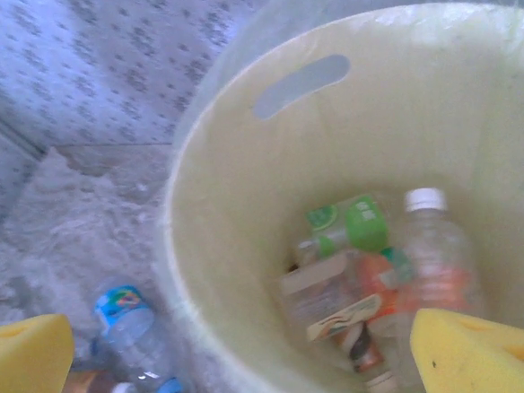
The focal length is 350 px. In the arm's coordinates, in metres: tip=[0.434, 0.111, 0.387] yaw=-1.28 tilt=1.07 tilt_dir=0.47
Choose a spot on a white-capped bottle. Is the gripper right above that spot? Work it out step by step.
White-capped bottle: pixel (434, 249)
Spot straight below the gripper: (300, 370)
Offset right in the picture ≈ 0.107 m
Offset up in the picture ≈ 0.114 m
Picture right, in the arm's axes = (cos(yaw), sin(yaw)) = (cos(-1.28), sin(-1.28)) = (0.287, -0.958)
Picture up, in the arm's axes = (-sin(yaw), cos(yaw)) = (0.958, 0.287)
Move = offset right × picture right + offset up × picture up = 0.107 × (0.287, -0.958) + 0.114 × (0.958, 0.287) = (0.140, -0.070) m
Target = tip + move = (0.434, 0.111) + (0.140, -0.070) = (0.574, 0.041) m
Length of the move = √(0.140² + (-0.070)²) = 0.157 m
Lined up (within 0.02 m)? 0.157 ≥ 0.02, so no
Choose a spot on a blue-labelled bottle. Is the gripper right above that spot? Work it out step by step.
Blue-labelled bottle: pixel (129, 317)
Spot straight below the gripper: (300, 370)
Offset right in the picture ≈ -0.259 m
Offset up in the picture ≈ 0.108 m
Picture right, in the arm's axes = (cos(yaw), sin(yaw)) = (cos(-1.28), sin(-1.28)) = (0.287, -0.958)
Picture up, in the arm's axes = (-sin(yaw), cos(yaw)) = (0.958, 0.287)
Move = offset right × picture right + offset up × picture up = -0.259 × (0.287, -0.958) + 0.108 × (0.958, 0.287) = (0.029, 0.279) m
Target = tip + move = (0.434, 0.111) + (0.029, 0.279) = (0.463, 0.390) m
Length of the move = √(0.029² + 0.279²) = 0.281 m
Lined up (within 0.02 m)? 0.281 ≥ 0.02, so no
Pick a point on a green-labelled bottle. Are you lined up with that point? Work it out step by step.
Green-labelled bottle: pixel (358, 222)
Spot straight below the gripper: (300, 370)
Offset right in the picture ≈ 0.047 m
Offset up in the picture ≈ 0.158 m
Picture right, in the arm's axes = (cos(yaw), sin(yaw)) = (cos(-1.28), sin(-1.28)) = (0.287, -0.958)
Picture up, in the arm's axes = (-sin(yaw), cos(yaw)) = (0.958, 0.287)
Move = offset right × picture right + offset up × picture up = 0.047 × (0.287, -0.958) + 0.158 × (0.958, 0.287) = (0.165, 0.000) m
Target = tip + move = (0.434, 0.111) + (0.165, 0.000) = (0.599, 0.111) m
Length of the move = √(0.165² + 0.000²) = 0.165 m
Lined up (within 0.02 m)? 0.165 ≥ 0.02, so no
